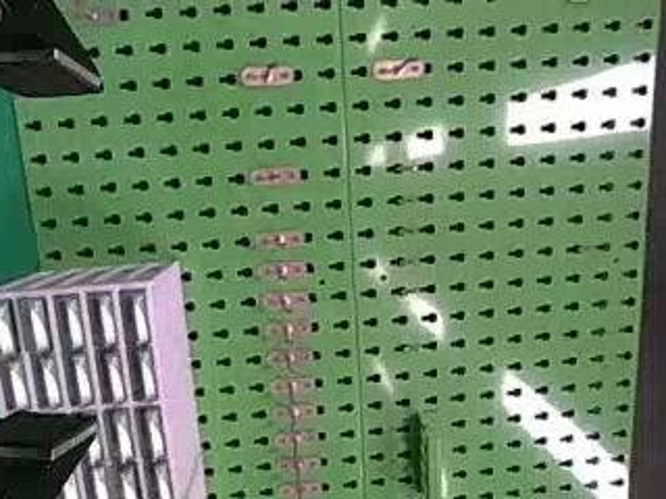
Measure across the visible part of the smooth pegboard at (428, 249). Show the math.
Actual span ≈ 98.4 cm
Edge pixels: (40, 249), (639, 249)
Apparent span = 639 - 40 = 599 px
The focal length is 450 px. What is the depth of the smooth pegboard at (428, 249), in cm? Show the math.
Depth = focal length · actual span / apparent span = 450 · 98.4 / 599 = 73.9 cm
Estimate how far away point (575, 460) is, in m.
0.806
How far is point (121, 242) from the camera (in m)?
0.703
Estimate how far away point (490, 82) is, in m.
0.689
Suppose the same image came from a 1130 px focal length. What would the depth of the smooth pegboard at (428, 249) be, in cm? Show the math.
Depth = focal length · actual span / apparent span = 1130 · 98.4 / 599 = 185.6 cm
